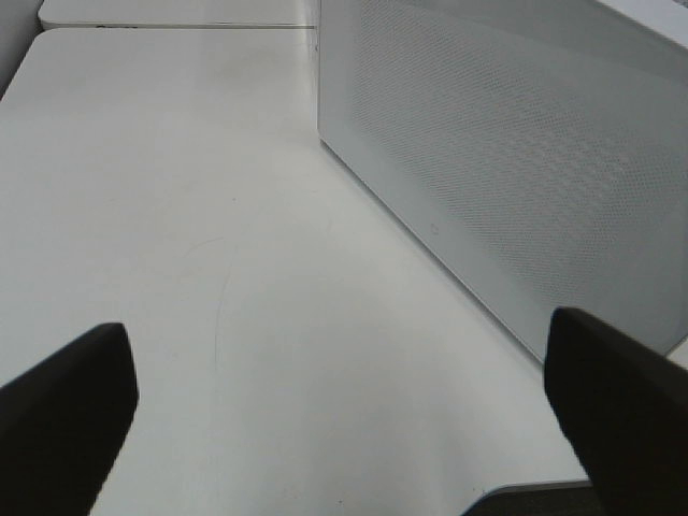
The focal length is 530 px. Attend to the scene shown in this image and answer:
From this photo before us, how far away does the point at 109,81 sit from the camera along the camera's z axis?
1.979 feet

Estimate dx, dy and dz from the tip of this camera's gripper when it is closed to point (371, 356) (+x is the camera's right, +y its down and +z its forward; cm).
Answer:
(2.2, 5.8, 27.2)

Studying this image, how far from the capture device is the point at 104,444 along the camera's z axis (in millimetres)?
107

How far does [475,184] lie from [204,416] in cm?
24.2

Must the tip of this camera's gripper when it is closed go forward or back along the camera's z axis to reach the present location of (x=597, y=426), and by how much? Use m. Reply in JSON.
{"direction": "back", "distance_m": 0.018}

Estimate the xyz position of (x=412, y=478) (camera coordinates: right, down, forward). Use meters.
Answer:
(0.044, 0.155, 0.338)

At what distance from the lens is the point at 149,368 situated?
14.93 inches

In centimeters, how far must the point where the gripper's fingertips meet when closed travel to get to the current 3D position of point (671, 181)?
21.0

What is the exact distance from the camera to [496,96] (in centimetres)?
32.0

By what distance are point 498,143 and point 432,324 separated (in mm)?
152

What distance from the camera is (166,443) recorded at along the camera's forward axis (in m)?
0.346

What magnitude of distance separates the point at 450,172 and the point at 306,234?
0.144 m

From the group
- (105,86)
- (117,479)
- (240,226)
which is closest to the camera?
(117,479)

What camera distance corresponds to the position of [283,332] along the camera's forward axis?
402mm

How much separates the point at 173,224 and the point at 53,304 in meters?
0.113

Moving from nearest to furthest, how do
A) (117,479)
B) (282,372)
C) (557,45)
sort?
(557,45) < (117,479) < (282,372)

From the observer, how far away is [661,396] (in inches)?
3.28

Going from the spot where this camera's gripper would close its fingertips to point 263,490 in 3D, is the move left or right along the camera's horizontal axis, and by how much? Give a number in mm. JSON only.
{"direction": "left", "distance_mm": 48}

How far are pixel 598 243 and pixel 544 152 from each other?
0.195 ft

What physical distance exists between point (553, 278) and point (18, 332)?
0.379 meters

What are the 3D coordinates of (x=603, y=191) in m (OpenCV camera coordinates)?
(0.139, -0.023, 0.284)

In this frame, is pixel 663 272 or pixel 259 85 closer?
pixel 663 272

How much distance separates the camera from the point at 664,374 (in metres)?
0.089

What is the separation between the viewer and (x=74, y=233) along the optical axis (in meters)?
0.457

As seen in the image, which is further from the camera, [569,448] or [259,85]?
[259,85]

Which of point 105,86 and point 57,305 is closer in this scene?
point 57,305

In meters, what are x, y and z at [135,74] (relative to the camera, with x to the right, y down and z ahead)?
(-0.236, -0.183, 0.613)
